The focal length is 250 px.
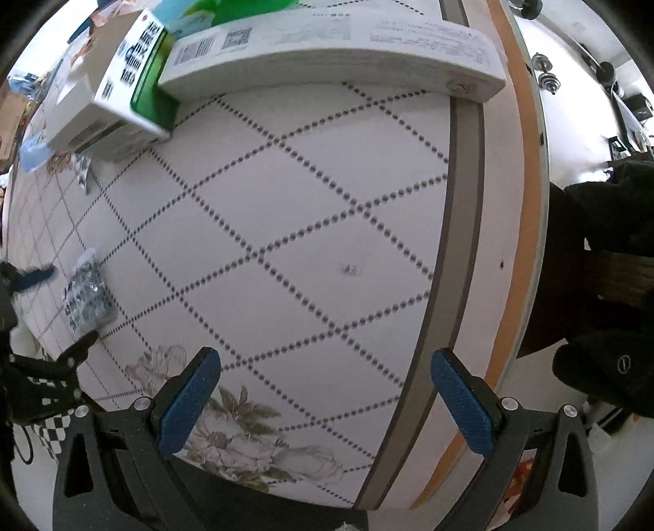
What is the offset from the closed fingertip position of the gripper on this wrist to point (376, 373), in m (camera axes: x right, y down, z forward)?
(0.026, 0.017, 0.002)

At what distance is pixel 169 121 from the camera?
0.117 metres

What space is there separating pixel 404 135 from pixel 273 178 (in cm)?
7.3

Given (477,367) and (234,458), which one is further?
(234,458)

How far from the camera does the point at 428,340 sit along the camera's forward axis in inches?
4.99

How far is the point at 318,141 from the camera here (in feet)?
0.387

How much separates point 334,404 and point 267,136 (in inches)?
6.21

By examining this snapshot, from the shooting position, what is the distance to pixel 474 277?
12.1cm

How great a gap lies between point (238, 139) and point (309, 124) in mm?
41

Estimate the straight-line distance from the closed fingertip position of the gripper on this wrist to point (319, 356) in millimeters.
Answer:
9

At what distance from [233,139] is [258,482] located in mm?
252

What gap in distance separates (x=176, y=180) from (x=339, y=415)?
0.175 meters

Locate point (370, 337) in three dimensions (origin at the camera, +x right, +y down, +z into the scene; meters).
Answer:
(0.023, 0.031, 0.129)

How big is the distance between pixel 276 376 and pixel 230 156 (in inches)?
5.06

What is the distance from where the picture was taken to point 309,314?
0.426ft

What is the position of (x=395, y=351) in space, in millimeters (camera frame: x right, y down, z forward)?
(37, 40, 129)

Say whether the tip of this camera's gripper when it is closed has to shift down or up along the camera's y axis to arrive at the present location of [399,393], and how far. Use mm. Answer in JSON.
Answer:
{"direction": "down", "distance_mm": 31}

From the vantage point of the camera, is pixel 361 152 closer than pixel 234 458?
Yes

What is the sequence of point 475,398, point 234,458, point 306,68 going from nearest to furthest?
point 475,398 → point 306,68 → point 234,458

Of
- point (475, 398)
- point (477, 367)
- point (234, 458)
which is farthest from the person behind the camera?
point (234, 458)

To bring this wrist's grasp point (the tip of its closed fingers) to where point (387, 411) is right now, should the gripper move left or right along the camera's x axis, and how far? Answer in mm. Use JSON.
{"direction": "right", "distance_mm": 35}

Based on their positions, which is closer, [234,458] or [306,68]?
[306,68]

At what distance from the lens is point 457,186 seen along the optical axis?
0.379ft

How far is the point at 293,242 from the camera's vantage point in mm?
126

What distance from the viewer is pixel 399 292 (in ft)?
0.410

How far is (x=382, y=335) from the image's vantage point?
128 millimetres

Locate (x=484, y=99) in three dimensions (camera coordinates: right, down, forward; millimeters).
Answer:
(97, -109, 102)
